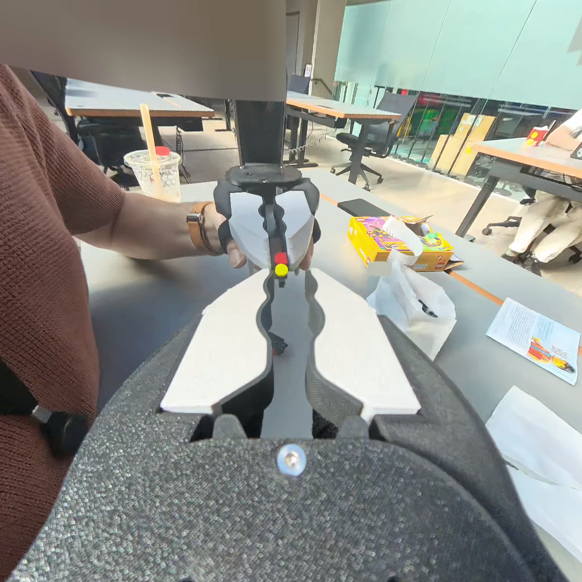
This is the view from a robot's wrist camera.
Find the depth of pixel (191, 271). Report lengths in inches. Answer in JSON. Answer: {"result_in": 16.5}
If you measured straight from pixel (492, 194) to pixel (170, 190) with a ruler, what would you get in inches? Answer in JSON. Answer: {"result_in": 158.2}
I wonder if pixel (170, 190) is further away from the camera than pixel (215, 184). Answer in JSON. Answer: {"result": false}
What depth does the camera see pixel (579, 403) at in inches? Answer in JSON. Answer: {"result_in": 11.7}
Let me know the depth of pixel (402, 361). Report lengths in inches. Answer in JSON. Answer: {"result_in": 3.0}
